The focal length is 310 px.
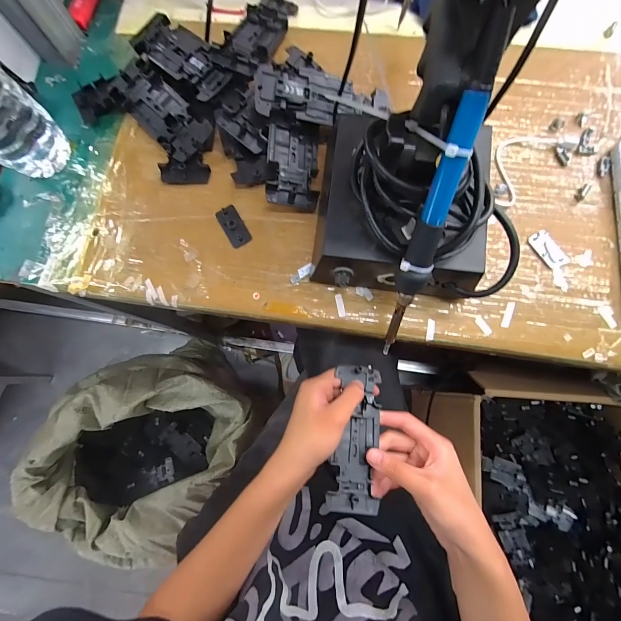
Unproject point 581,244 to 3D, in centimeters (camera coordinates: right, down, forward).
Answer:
(24.3, -5.9, 28.1)

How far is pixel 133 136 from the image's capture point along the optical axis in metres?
0.32

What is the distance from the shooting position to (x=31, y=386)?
3.379ft

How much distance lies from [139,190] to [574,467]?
0.94 meters

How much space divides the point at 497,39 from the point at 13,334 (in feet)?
5.35

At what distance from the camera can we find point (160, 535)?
0.52 metres

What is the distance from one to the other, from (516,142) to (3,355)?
166.4 centimetres

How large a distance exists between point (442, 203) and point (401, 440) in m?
0.22

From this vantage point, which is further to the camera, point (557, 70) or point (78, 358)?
point (78, 358)

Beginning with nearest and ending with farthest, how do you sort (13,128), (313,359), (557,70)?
(13,128)
(557,70)
(313,359)

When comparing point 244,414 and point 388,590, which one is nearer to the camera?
point 388,590

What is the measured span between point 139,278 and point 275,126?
0.19 metres

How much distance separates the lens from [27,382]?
1.01 metres

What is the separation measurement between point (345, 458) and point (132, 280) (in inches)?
10.09

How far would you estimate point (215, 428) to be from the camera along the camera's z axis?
2.167ft

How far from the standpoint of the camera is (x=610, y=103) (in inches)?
12.12

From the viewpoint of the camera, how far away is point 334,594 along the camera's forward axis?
0.32 m

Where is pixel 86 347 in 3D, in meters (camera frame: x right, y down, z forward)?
(-0.787, 0.130, 1.102)

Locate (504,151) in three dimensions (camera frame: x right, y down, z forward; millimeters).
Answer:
(188, -154, 303)

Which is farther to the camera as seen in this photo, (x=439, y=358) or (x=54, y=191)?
(x=439, y=358)

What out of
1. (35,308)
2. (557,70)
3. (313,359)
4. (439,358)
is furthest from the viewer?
(35,308)

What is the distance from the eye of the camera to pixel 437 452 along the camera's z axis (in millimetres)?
280

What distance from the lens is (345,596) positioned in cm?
32.1
